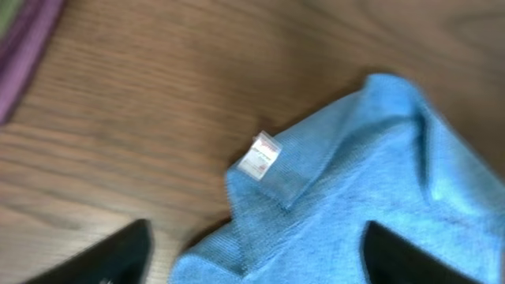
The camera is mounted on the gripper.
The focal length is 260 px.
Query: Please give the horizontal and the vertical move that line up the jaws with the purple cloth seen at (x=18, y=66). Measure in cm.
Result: 16.4 cm to the left / 4.2 cm up
